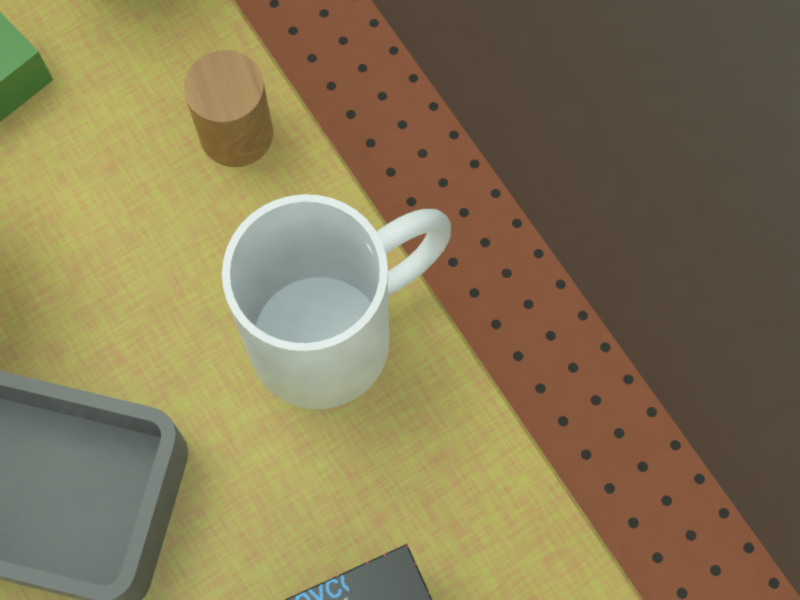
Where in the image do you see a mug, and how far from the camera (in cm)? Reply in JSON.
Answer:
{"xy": [321, 293], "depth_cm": 62.6}

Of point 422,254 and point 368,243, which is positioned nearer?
point 368,243

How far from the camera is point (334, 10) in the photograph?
1445mm

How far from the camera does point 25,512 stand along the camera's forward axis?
59.5 centimetres

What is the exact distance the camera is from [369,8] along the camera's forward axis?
56.92 inches

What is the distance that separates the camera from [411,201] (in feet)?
4.517

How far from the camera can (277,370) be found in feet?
1.837

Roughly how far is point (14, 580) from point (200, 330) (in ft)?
0.453

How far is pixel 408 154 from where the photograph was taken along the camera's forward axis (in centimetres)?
139.3

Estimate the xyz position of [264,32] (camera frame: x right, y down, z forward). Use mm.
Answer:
(-144, -285, 1437)

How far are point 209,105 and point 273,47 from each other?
84.8cm

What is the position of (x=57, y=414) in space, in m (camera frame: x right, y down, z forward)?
(-0.154, 0.052, 0.609)

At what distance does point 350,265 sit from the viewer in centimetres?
59.9

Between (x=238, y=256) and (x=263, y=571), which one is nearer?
(x=238, y=256)

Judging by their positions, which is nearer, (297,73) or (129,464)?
(129,464)

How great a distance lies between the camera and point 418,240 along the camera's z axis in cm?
136.4

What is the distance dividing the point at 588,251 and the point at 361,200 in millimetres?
643

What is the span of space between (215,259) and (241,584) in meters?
0.151
